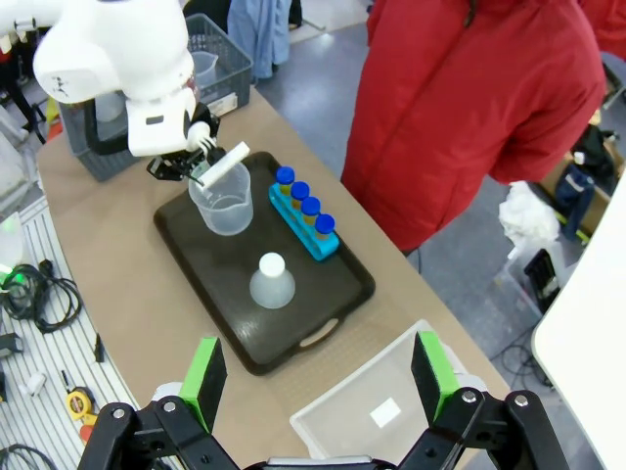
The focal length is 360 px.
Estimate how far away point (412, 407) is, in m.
0.597
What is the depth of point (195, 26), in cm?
81.5
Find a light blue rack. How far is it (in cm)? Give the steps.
Pixel: (305, 235)
Opposite edges: (273, 184), (331, 254)
Apparent size = sqrt((331 - 273)**2 + (254 - 184)**2) = 91 px
Actual size ~ 17.6 cm
Distance = focal length * actual size / apparent size = 360 * 17.6 / 91 = 69.6 cm
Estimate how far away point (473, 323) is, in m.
1.610
